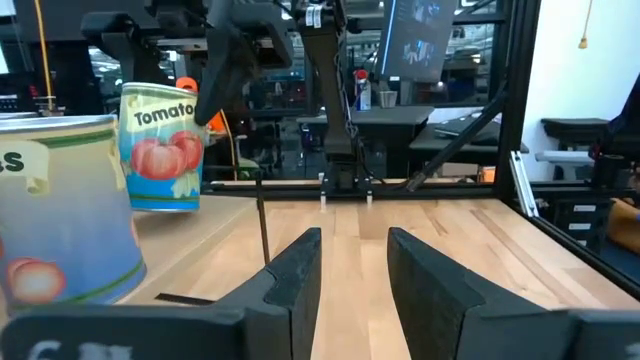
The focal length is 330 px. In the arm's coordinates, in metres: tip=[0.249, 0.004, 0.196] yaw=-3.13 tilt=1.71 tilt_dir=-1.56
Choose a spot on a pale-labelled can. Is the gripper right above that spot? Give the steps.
Pale-labelled can: pixel (60, 220)
Spot straight below the gripper: below the picture
Error right in the picture ≈ -0.138 m
Error up in the picture ≈ 0.044 m
Picture right, in the arm's axes = (cos(yaw), sin(yaw)) = (cos(-3.13), sin(-3.13)) = (-1.000, -0.012)
Picture up, in the arm's axes = (-sin(yaw), cos(yaw)) = (0.012, -1.000)
Move = error right × picture right + error up × picture up = -0.138 × (-1.000, -0.012) + 0.044 × (0.012, -1.000) = (0.139, -0.042) m
Goal = tip + move = (0.249, 0.004) + (0.139, -0.042) = (0.388, -0.038) m
Distance to move = √(0.139² + (-0.042)²) = 0.145 m
Lined up (within 0.02 m)? 0.145 ≥ 0.02, so no
